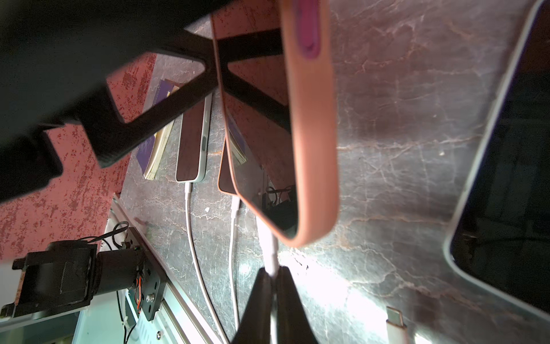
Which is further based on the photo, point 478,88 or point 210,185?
point 210,185

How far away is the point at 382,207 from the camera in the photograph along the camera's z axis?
0.138 m

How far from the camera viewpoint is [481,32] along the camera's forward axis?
121 millimetres

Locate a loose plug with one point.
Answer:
(395, 322)

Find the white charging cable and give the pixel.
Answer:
(269,244)

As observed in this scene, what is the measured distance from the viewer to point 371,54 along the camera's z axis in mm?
161

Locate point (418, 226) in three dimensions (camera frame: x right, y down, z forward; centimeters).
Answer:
(9.5, 3.4, 12.5)

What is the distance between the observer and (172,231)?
32.0 centimetres

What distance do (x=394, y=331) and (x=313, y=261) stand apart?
0.218 ft

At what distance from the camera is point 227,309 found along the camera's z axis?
21.5 cm

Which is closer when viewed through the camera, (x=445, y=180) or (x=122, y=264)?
(x=445, y=180)

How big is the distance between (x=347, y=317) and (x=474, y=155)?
0.129 metres

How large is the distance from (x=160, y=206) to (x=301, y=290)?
1.019 feet

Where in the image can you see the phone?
[309, 119]

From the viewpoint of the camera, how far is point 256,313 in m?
0.066

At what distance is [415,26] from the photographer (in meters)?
0.145

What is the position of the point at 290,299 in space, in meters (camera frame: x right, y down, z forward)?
(0.007, 0.045, 0.071)

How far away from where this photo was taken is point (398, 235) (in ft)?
0.426

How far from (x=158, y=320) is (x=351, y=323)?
0.988 ft

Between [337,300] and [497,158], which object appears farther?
[337,300]
